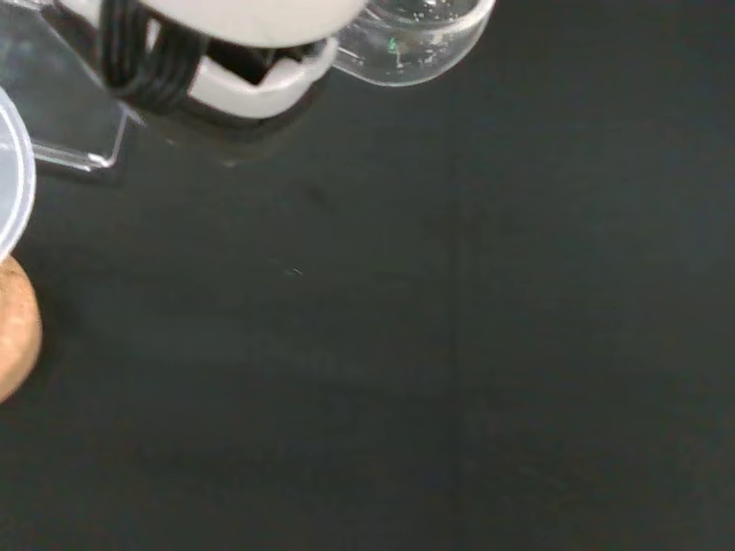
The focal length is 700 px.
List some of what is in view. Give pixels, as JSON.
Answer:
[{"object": "rounded clear cup", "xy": [416, 38]}]

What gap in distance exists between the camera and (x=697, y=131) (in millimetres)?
557

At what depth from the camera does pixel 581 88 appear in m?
0.53

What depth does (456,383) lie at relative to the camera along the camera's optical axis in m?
0.40

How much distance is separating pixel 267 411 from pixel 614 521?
8.24 inches

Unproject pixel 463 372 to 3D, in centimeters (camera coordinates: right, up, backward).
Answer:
(5.4, -5.6, -40.8)

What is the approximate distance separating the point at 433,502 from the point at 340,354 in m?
0.09

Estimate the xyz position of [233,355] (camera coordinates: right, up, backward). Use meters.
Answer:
(-0.072, -0.041, -0.369)

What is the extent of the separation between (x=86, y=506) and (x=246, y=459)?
0.07m

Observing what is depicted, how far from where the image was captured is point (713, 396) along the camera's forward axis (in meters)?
0.46

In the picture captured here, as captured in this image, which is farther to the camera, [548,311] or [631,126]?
[631,126]

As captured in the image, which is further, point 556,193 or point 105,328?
point 556,193

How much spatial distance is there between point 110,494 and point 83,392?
0.165ft

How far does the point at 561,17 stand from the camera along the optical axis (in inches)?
21.95

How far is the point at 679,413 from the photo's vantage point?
17.62 inches

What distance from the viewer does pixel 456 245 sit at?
0.44 m

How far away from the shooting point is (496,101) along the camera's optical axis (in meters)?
0.50

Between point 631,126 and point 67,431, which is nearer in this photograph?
point 67,431
